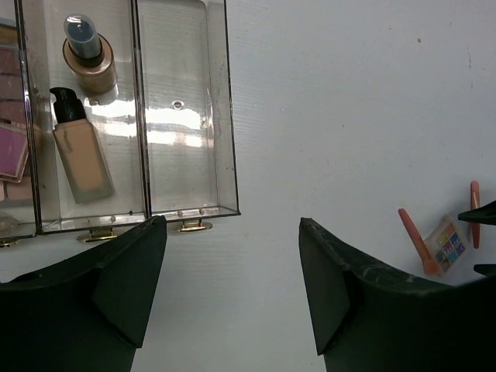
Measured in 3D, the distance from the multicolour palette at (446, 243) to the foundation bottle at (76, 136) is 0.51 m.
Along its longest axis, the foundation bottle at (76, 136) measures 0.10 m.
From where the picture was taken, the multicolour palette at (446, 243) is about 0.46 m away.
